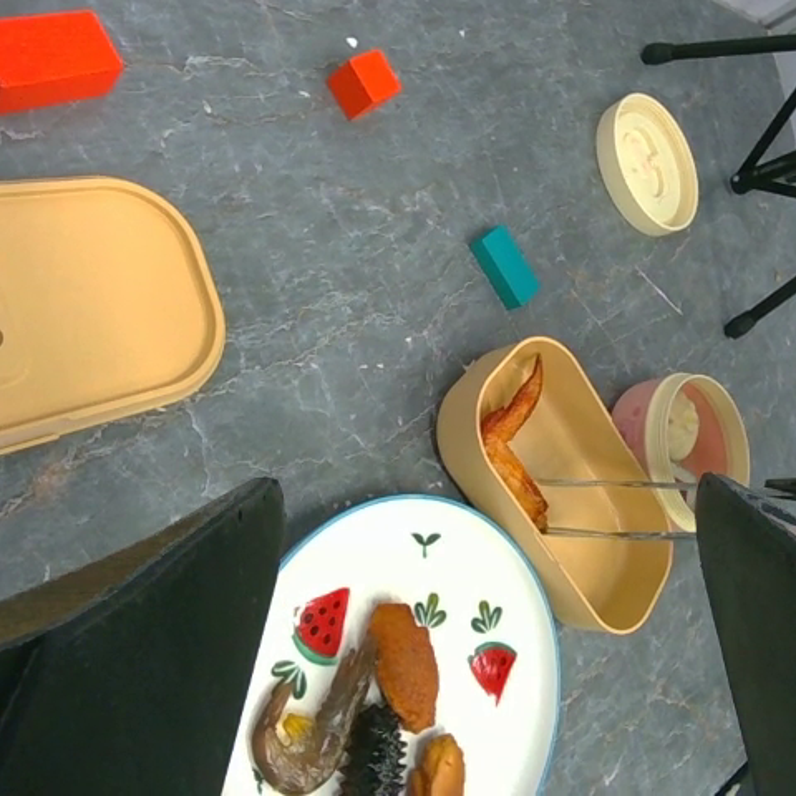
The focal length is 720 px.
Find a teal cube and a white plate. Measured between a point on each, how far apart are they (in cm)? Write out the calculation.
Teal cube: pixel (506, 269), depth ≈ 45.8 cm
White plate: pixel (413, 548), depth ≈ 38.1 cm
Gap in the image plane ≈ 17.0 cm
Depth gap = 45.8 - 38.1 = 7.7 cm
Straight-line distance = sqrt(gap in the image plane^2 + depth gap^2) = sqrt(17.0^2 + 7.7^2) = 18.7 cm
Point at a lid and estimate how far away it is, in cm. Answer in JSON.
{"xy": [2, 319], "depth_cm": 27.1}
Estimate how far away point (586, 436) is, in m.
0.476
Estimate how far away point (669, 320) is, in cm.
60.3
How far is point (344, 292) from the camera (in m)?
0.388
